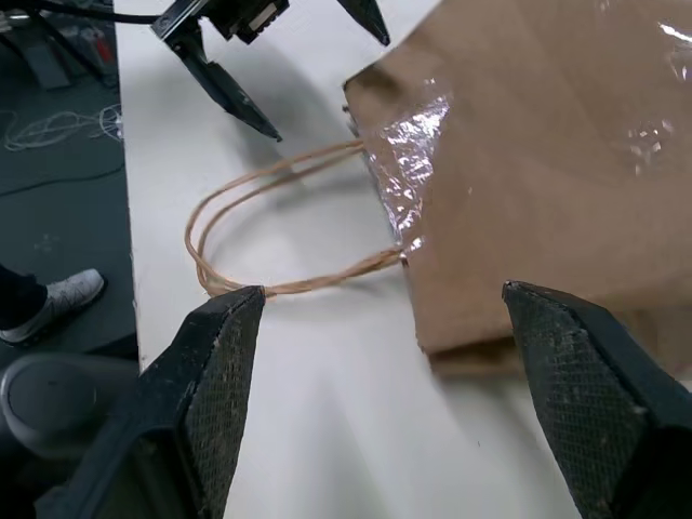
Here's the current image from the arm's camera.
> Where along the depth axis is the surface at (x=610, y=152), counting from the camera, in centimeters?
About 15.7 centimeters
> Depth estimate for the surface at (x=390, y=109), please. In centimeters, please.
About 23.6 centimeters
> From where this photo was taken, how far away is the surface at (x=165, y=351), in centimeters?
About 6.9 centimeters
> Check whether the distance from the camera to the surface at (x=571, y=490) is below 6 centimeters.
No
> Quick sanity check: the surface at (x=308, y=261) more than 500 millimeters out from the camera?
No
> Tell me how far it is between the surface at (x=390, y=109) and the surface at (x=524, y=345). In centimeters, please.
About 17.6 centimeters
